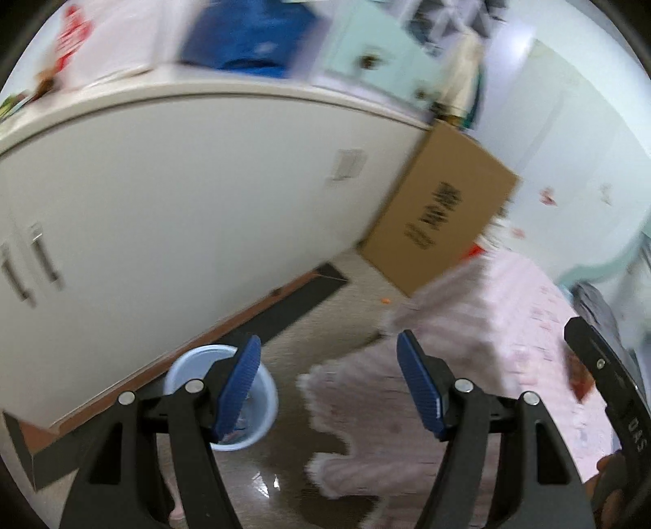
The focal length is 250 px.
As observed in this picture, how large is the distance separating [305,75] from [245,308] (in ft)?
2.533

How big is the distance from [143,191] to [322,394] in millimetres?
480

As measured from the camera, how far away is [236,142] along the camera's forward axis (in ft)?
1.192

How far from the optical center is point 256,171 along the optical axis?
45.4 centimetres

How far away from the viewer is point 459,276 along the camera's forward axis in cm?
34.5

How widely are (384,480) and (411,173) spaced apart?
1.113 metres

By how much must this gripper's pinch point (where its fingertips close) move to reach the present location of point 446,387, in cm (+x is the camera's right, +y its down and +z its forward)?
(4.2, 0.6, -5.6)

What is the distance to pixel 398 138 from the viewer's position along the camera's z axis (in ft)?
2.598

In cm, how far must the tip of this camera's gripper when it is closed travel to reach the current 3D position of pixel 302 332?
85.0

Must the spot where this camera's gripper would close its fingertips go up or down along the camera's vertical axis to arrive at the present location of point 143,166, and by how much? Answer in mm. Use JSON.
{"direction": "up", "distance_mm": 182}

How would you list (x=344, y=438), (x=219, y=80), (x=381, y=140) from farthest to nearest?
(x=381, y=140) > (x=344, y=438) > (x=219, y=80)

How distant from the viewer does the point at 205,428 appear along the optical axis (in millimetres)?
58

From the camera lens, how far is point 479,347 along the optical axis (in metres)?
0.204

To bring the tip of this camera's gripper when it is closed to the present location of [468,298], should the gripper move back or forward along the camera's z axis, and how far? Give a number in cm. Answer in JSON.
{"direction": "forward", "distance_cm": 13.1}

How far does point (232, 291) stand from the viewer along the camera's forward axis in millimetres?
712

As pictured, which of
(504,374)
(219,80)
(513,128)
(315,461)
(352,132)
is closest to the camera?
(504,374)

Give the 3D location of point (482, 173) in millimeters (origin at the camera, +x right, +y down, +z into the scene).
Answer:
(639, -402, 833)

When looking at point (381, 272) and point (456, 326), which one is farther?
point (381, 272)

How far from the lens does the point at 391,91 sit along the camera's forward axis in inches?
27.26

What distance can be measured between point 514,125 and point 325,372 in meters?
1.755

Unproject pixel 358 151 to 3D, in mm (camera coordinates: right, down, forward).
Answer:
(91, -352, 671)

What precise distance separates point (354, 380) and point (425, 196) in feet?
3.060

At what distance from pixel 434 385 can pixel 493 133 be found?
177.7 cm

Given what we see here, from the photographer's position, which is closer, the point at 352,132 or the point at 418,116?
the point at 352,132

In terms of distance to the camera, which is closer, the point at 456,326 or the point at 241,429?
the point at 456,326

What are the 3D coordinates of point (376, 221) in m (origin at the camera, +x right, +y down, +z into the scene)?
(0.256, -0.257, 1.267)

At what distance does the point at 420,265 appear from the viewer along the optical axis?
118.4 centimetres
